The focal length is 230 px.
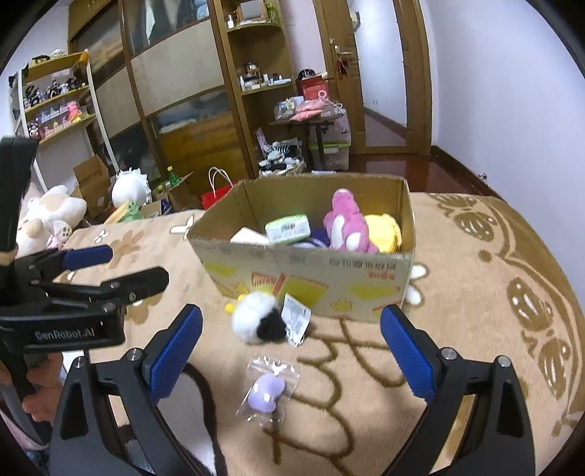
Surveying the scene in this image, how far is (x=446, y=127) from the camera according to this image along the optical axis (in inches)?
54.58

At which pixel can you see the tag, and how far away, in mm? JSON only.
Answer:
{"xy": [295, 319], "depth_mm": 239}

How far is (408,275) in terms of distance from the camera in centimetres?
17.1

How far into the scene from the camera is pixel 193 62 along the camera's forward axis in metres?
0.916

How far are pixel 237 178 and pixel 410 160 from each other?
1.447m

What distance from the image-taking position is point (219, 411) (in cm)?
18.0

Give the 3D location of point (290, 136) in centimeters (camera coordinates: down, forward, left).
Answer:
(-73.3, 142.9, 0.4)

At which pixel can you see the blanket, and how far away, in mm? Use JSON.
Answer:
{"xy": [475, 330], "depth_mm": 182}

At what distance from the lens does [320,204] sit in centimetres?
32.1

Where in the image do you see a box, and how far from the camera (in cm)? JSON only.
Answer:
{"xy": [366, 286], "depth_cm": 19.5}

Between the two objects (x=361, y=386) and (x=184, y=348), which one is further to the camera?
(x=361, y=386)

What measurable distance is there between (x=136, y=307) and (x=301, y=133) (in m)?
1.453

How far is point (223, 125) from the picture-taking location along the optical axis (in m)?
1.255

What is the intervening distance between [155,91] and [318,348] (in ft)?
5.320

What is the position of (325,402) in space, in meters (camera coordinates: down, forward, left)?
(0.152, 0.176, -0.032)

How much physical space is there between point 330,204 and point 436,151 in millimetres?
1988

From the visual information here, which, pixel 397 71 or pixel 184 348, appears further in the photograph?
pixel 397 71

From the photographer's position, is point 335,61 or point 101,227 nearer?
point 101,227

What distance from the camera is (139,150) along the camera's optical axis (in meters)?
1.389

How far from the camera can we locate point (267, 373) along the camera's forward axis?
21.1 centimetres

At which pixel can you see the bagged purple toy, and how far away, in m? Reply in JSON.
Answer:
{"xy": [266, 393], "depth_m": 0.184}
